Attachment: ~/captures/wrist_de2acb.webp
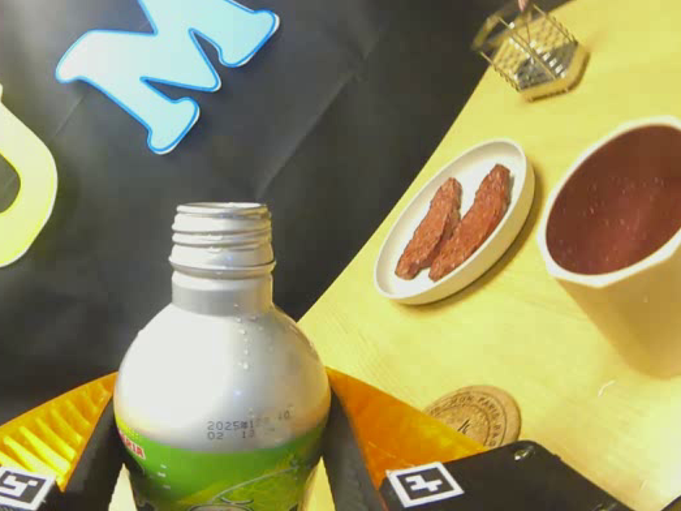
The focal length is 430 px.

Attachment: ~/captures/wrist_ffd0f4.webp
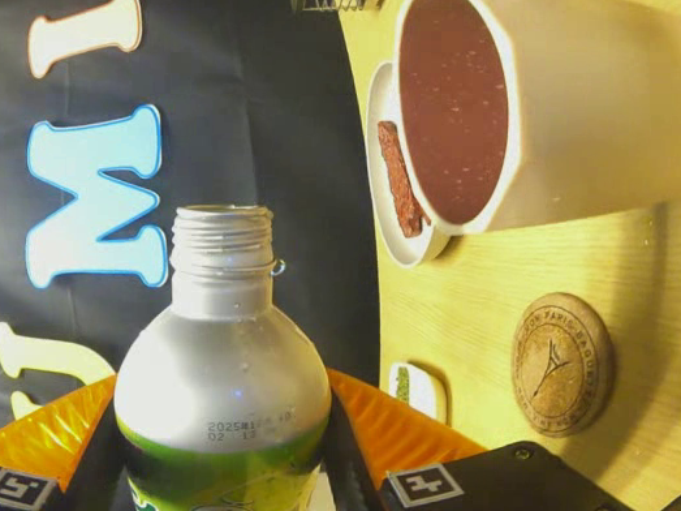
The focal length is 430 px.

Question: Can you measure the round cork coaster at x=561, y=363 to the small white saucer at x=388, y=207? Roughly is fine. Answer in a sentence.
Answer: The direct distance between the round cork coaster at x=561, y=363 and the small white saucer at x=388, y=207 works out to 277 millimeters.

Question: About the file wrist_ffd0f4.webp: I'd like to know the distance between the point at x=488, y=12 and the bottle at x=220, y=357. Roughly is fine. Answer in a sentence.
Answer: Measured in 3D, the distance from the point at x=488, y=12 to the bottle at x=220, y=357 is 109 millimeters.

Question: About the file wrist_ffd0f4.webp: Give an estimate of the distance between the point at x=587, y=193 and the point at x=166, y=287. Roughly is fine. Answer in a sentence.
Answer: A string stretched from the point at x=587, y=193 to the point at x=166, y=287 would measure 646 millimeters.

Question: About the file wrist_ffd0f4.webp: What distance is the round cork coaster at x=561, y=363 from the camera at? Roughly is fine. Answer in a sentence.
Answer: The camera depth at the round cork coaster at x=561, y=363 is 188 millimeters.

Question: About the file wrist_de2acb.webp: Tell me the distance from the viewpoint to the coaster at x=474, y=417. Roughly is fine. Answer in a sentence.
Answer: Along the camera's viewing axis, the coaster at x=474, y=417 is 211 millimeters out.

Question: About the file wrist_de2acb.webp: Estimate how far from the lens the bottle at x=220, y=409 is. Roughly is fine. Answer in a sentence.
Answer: The distance from the camera to the bottle at x=220, y=409 is 95 millimeters.

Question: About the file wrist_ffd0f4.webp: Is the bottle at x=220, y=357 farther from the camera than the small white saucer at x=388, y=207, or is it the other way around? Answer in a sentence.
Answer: Of the bottle at x=220, y=357 and the small white saucer at x=388, y=207, the more remote from the camera is the small white saucer.

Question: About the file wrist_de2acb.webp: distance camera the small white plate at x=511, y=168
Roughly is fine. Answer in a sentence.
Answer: The small white plate at x=511, y=168 appears at a camera distance of 385 millimeters.

